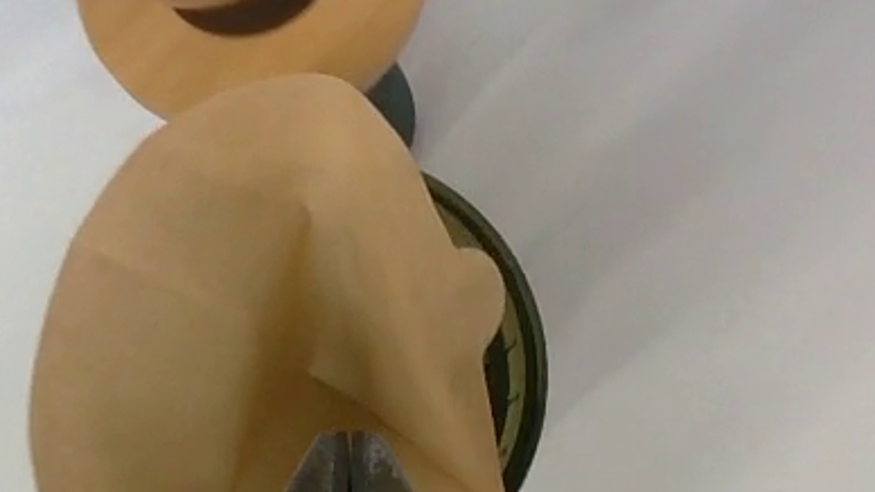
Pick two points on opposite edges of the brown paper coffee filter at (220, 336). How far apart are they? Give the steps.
Real span: about 9.7 cm
Opposite edges: (34, 367), (501, 290)
Span in the image = sqrt((501 - 34)^2 + (367 - 290)^2) = 473 px
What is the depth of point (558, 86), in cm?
41.2
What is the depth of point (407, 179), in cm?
17.1
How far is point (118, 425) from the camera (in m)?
0.192
